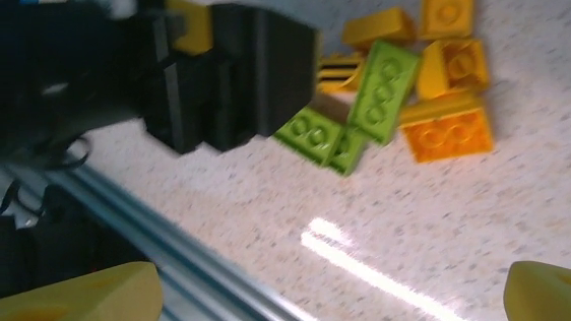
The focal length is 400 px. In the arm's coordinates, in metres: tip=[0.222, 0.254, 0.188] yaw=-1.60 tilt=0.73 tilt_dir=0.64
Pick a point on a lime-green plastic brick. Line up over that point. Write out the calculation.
Lime-green plastic brick: pixel (314, 135)
Where the gripper would land: (469, 211)
Gap right in the picture ≈ -0.099 m
Gap up in the picture ≈ 0.051 m
Picture right, in the arm's axes = (cos(yaw), sin(yaw)) = (cos(-1.60), sin(-1.60)) = (-0.029, -1.000)
Picture up, in the arm's axes = (-sin(yaw), cos(yaw)) = (1.000, -0.029)
Move = gap right · picture right + gap up · picture up = -0.099 · (-0.029, -1.000) + 0.051 · (1.000, -0.029) = (0.054, 0.098) m
New position = tip + move = (0.222, 0.254) + (0.054, 0.098) = (0.276, 0.352) m
Distance to move = √(0.054² + 0.098²) = 0.112 m
Lined up before moving (within 0.02 m)? 0.112 ≥ 0.02, so no
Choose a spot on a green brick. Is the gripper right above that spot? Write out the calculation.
Green brick: pixel (392, 66)
Where the gripper would land: (469, 211)
Gap right in the picture ≈ -0.039 m
Gap up in the picture ≈ 0.092 m
Picture right, in the arm's axes = (cos(yaw), sin(yaw)) = (cos(-1.60), sin(-1.60)) = (-0.029, -1.000)
Picture up, in the arm's axes = (-sin(yaw), cos(yaw)) = (1.000, -0.029)
Move = gap right · picture right + gap up · picture up = -0.039 · (-0.029, -1.000) + 0.092 · (1.000, -0.029) = (0.093, 0.036) m
New position = tip + move = (0.222, 0.254) + (0.093, 0.036) = (0.315, 0.290) m
Distance to move = √(0.093² + 0.036²) = 0.100 m
Lined up (within 0.02 m)? 0.100 ≥ 0.02, so no
